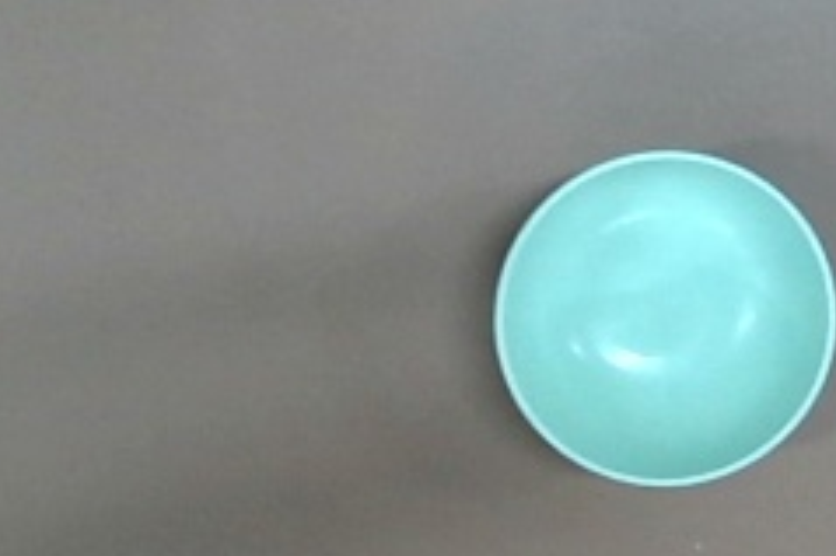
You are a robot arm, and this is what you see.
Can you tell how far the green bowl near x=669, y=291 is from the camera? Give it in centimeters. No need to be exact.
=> 58
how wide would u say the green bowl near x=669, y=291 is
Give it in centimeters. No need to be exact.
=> 14
